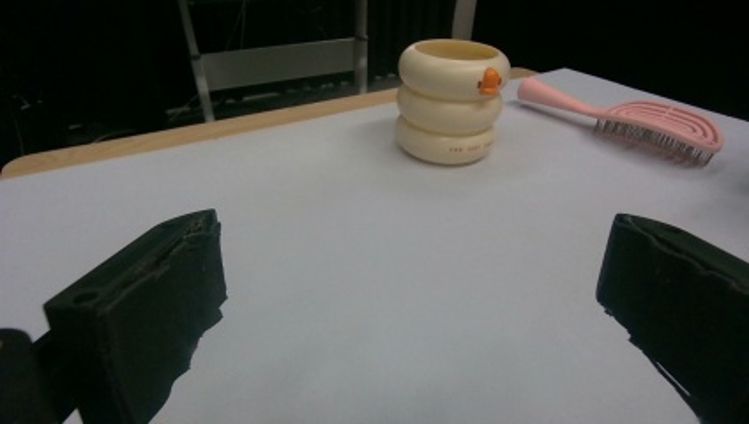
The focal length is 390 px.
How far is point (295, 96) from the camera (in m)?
2.135
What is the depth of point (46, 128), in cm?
145.8
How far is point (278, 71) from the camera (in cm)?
170.9
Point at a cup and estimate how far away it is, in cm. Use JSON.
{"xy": [451, 101], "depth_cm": 33.9}
